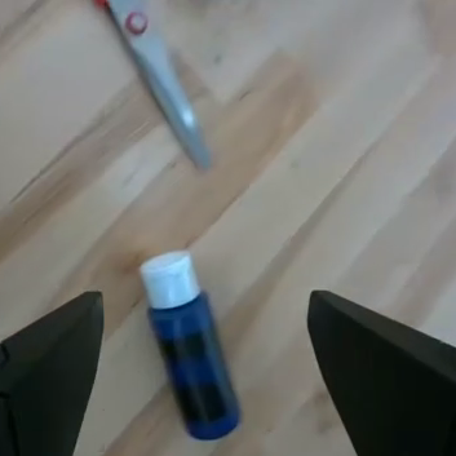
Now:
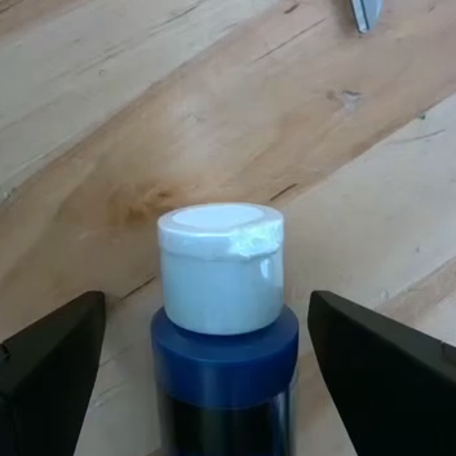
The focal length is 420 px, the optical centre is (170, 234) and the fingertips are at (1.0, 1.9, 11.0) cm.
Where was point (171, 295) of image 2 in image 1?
[152, 297]
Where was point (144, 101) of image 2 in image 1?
[118, 221]
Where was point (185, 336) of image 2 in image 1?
[161, 313]
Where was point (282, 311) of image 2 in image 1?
[200, 291]
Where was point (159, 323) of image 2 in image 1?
[149, 312]
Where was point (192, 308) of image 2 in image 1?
[163, 299]
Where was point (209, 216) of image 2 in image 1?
[161, 260]
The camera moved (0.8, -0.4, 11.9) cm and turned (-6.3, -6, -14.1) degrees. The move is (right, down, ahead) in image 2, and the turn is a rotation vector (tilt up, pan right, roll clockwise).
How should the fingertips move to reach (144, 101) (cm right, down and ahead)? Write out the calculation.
In image 1: (118, 221)
Lens distortion: small
Without the rotation = (118, 221) rotated by (6.3, 6, 14.1) degrees = (172, 168)
Parallax in y = 168 - 101 = 67 px
Pixels from centre = 168 - 234 = -66 px
Depth = (focal length · move down - pixels from centre · move ahead) / parallax = (420 · (-0.4) - (-66) · 11.9) / 67 = (-168 - (-785.4)) / 67 = 617.4 / 67 = 9.2 cm
Right of the camera = (x - centre x) · depth / focal length = (144 - 170) · 9.2 / 420 = -0.6 cm
Down from the camera = (y - centre y) · depth / focal length = (101 - 234) · 9.2 / 420 = -2.9 cm
Offset = (right, down, depth) - fingertips = (-0.6, -2.9, 9.2) - (1.0, 1.9, 11.0) = (-1.6, -4.8, -1.8) cm
Between the fingers? no
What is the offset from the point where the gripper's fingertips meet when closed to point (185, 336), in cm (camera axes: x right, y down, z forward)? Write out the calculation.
In image 1: (161, 313)
Lens distortion: small
Without the rotation = (161, 313) rotated by (6.3, 6, 14.1) degrees = (191, 267)
Parallax in y = 267 - 336 = -69 px
Pixels from centre = 267 - 234 = 33 px
Depth = (focal length · move down - pixels from centre · move ahead) / parallax = (420 · (-0.4) - 33 · 11.9) / (-69) = (-168 - 392.7) / (-69) = -560.7 / (-69) = 8.1 cm
Right of the camera = (x - centre x) · depth / focal length = (185 - 170) · 8.1 / 420 = 0.3 cm
Down from the camera = (y - centre y) · depth / focal length = (336 - 234) · 8.1 / 420 = 2.0 cm
Offset = (right, down, depth) - fingertips = (0.3, 2.0, 8.1) - (1.0, 1.9, 11.0) = (-0.7, 0.1, -2.9) cm
Between the fingers? maybe
